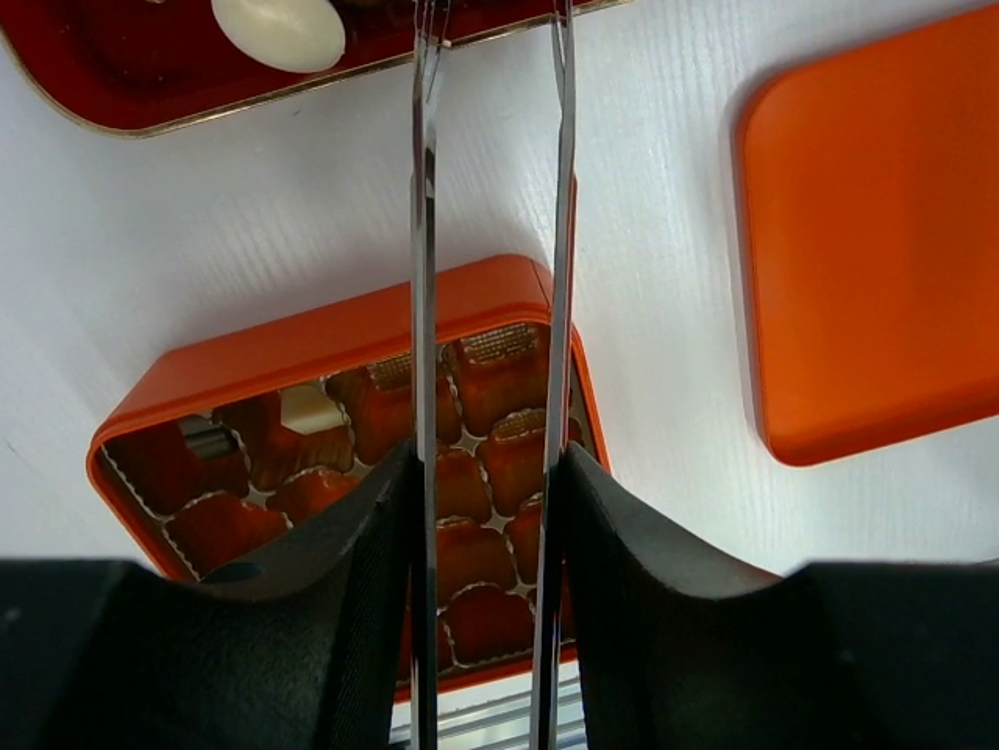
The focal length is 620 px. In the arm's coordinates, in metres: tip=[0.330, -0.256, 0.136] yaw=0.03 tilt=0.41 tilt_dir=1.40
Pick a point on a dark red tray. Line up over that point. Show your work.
Dark red tray: pixel (130, 66)
Spot straight below the gripper: (465, 291)
Offset right in the image ≈ -0.112 m
Offset up in the image ≈ 0.084 m
Image right, in the arm's axes = (cos(yaw), sin(yaw)) = (cos(0.03), sin(0.03)) = (1.000, 0.030)
Image up, in the arm's axes = (-sin(yaw), cos(yaw)) = (-0.030, 1.000)
Move = offset right · image right + offset up · image up = -0.112 · (1.000, 0.030) + 0.084 · (-0.030, 1.000) = (-0.115, 0.081) m
New position = tip + move = (0.330, -0.256) + (-0.115, 0.081) = (0.215, -0.175) m
Distance to move = √((-0.115)² + 0.081²) = 0.141 m
Lined up to begin with (within 0.02 m)? 0.141 ≥ 0.02, so no
